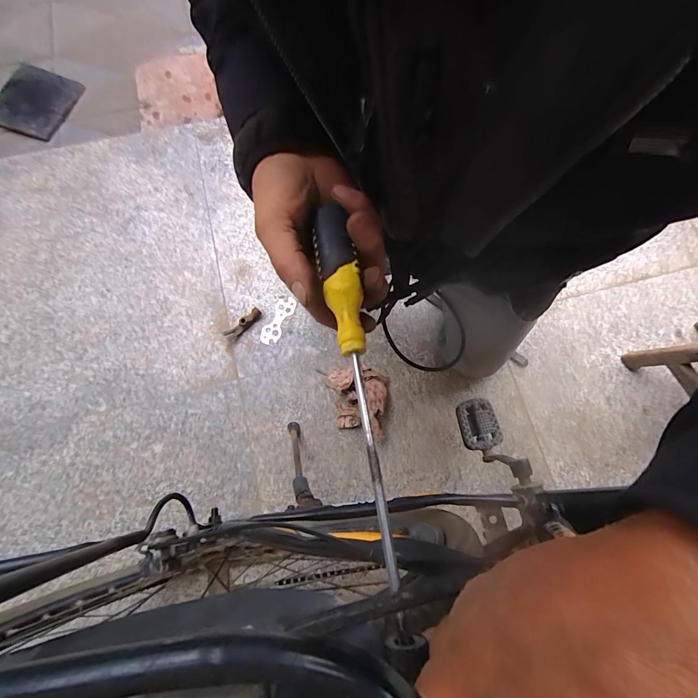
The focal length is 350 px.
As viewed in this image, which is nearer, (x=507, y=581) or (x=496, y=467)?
(x=507, y=581)

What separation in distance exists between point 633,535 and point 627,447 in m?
0.88

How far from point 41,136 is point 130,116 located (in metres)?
0.29

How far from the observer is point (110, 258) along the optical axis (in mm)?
873

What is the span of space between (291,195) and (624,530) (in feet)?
0.73

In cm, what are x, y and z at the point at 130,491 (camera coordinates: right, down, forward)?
(-45.9, 30.0, 73.0)

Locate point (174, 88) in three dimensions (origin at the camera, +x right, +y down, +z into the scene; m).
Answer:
(-0.583, -0.870, 1.160)

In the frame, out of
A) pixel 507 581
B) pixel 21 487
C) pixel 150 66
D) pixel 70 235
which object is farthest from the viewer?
pixel 150 66

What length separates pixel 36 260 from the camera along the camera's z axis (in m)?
0.87

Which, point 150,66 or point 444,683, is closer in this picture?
point 444,683

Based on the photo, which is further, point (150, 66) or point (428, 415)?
point (150, 66)

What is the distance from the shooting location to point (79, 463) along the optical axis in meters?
0.74

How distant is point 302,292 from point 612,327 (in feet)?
3.04

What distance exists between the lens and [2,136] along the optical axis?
44.85 inches

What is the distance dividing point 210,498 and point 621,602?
2.546 ft

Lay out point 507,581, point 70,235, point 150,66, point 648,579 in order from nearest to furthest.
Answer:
point 648,579
point 507,581
point 70,235
point 150,66

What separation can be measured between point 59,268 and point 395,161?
1000 mm

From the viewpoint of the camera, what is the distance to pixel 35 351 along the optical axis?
806mm

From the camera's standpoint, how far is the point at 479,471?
0.76 m

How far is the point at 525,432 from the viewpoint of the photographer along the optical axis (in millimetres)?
781

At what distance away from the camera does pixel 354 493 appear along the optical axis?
74.3cm

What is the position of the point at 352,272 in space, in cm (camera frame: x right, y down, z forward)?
(0.2, -4.8, 21.7)

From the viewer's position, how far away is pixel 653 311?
852 mm
